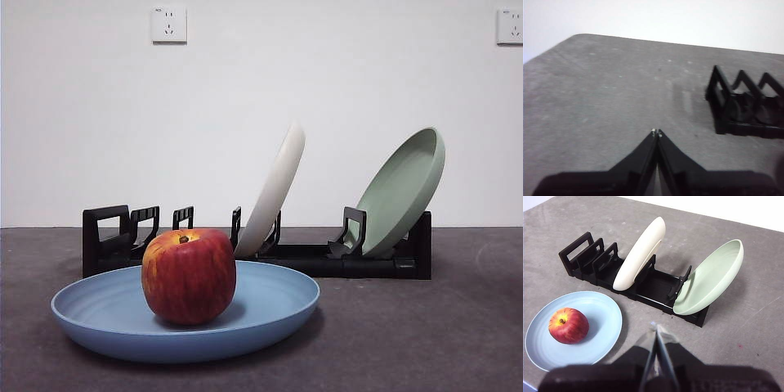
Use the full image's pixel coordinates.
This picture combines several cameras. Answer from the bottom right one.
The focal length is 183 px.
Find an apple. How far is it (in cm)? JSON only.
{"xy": [568, 325], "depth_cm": 35.2}
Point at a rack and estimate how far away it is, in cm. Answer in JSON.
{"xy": [653, 288], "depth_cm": 50.1}
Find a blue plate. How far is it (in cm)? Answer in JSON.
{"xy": [601, 319], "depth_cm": 43.3}
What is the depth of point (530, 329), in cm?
39.3
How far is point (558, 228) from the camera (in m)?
0.691
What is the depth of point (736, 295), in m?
0.489
